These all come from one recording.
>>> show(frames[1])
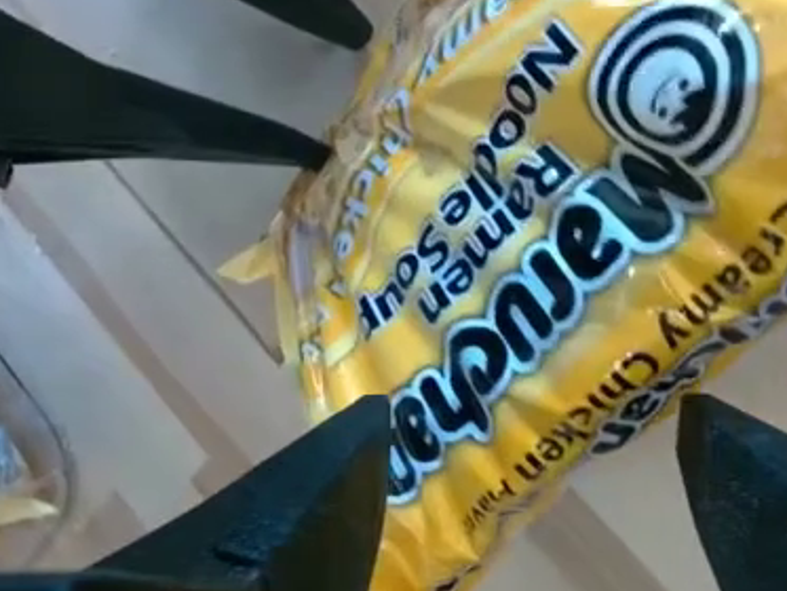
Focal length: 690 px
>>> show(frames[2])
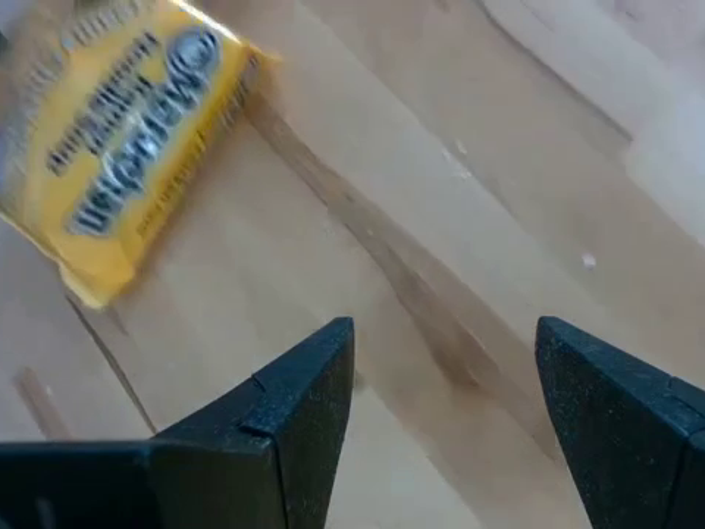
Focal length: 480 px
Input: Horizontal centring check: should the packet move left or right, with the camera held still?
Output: Right
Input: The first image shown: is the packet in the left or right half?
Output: Right
